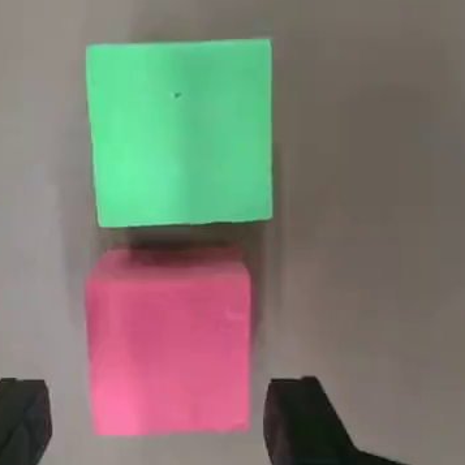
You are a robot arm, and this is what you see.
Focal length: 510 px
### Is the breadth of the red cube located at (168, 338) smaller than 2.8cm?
No

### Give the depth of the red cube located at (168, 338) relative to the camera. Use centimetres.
Looks like 18.1cm.

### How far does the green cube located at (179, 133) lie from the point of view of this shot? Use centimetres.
Estimated at 16.7cm.

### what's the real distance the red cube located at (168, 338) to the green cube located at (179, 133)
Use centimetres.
Roughly 7.2cm in a straight line.

